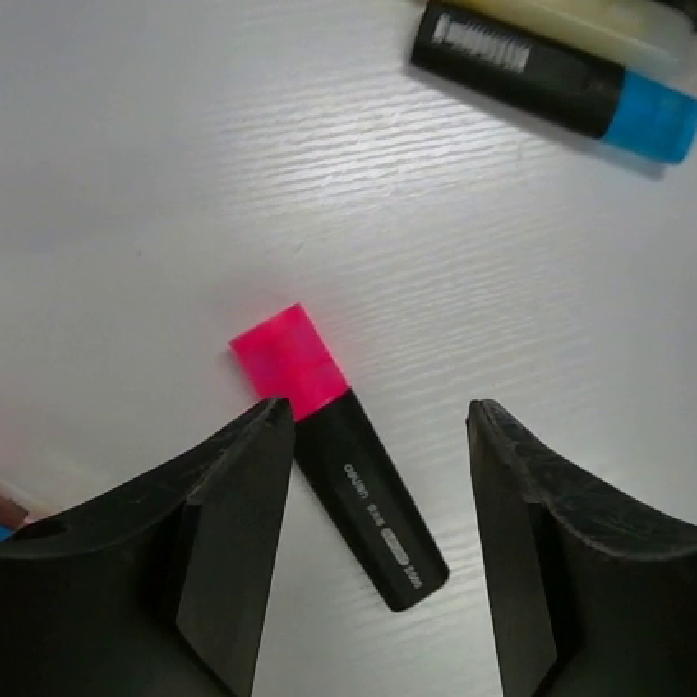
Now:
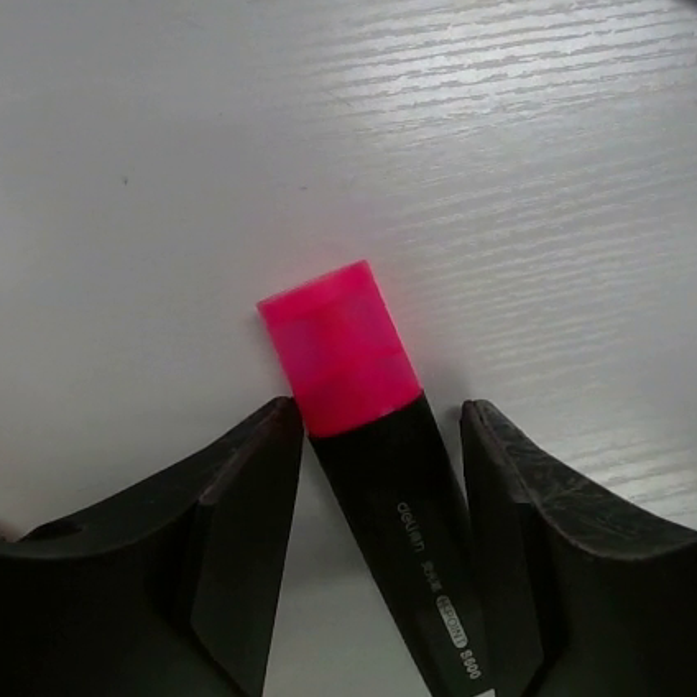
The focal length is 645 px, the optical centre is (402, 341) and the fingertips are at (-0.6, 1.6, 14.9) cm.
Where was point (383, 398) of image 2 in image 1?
[321, 394]
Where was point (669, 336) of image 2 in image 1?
[523, 336]
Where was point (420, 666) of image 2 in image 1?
[376, 584]
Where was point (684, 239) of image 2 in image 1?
[525, 271]
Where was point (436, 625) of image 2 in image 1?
[383, 550]
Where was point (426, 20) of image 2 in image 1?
[342, 139]
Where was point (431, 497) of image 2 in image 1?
[370, 460]
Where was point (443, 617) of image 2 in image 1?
[387, 544]
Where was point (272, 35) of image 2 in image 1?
[239, 152]
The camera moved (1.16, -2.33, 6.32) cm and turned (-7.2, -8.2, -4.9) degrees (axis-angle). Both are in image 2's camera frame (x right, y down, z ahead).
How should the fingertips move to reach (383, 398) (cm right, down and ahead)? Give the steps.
Match in image 1: (321, 394)
Lens distortion: small
Corrected for the turn = (321, 394) rotated by (7.2, 8.2, 4.9) degrees = (413, 310)
Disparity in y = 310 - 398 = -88 px
Pixels from centre = 310 - 341 = -31 px
Depth = (focal length * move down - pixels from centre * move ahead) / disparity = (645 * (-2.33) - (-31) * 6.32) / (-88) = (-1502.85 - (-195.92)) / (-88) = -1306.93 / (-88) = 14.9 cm
Right of the camera = (x - centre x) * depth / focal length = (383 - 402) * 14.9 / 645 = -0.4 cm
Down from the camera = (y - centre y) * depth / focal length = (398 - 341) * 14.9 / 645 = 1.3 cm
From the fingertips = (right, down, depth) - fingertips = (-0.4, 1.3, 14.9) - (-0.6, 1.6, 14.9) = (0.2, -0.3, 0.0) cm
Would closing now pinch that exact spot? yes
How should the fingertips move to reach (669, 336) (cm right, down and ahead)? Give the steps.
Match in image 1: (523, 336)
Lens distortion: small
Corrected for the turn = (523, 336) rotated by (7.2, 8.2, 4.9) degrees = (627, 268)
Disparity in y = 268 - 336 = -68 px
Pixels from centre = 268 - 341 = -73 px
Depth = (focal length * move down - pixels from centre * move ahead) / disparity = (645 * (-2.33) - (-73) * 6.32) / (-68) = (-1502.85 - (-461.36)) / (-68) = -1041.49 / (-68) = 15.3 cm
Right of the camera = (x - centre x) * depth / focal length = (669 - 402) * 15.3 / 645 = 6.3 cm
Down from the camera = (y - centre y) * depth / focal length = (336 - 341) * 15.3 / 645 = -0.1 cm
From the fingertips = (right, down, depth) - fingertips = (6.3, -0.1, 15.3) - (-0.6, 1.6, 14.9) = (6.9, -1.7, 0.4) cm
Would closing now pinch that exact spot? no
